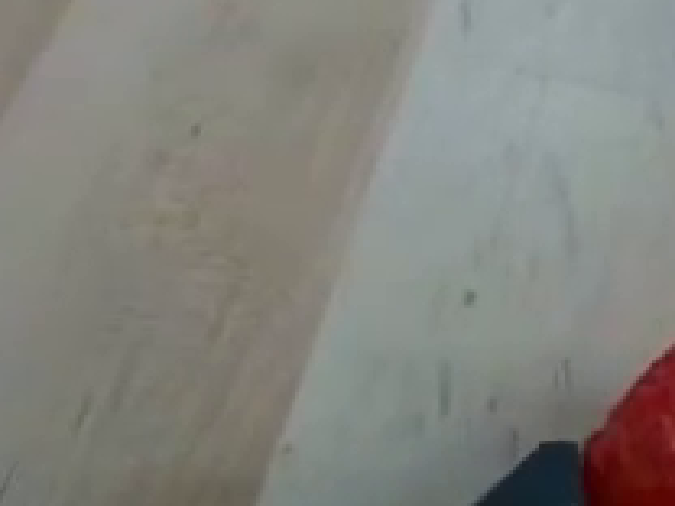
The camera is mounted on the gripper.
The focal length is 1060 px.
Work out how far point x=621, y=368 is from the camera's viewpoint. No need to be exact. 11 cm
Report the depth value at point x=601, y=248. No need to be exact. 12 cm
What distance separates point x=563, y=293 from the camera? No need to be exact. 12 cm
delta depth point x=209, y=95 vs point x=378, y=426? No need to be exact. 2 cm
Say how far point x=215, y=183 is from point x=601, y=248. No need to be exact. 5 cm
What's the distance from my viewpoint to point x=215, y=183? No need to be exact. 13 cm
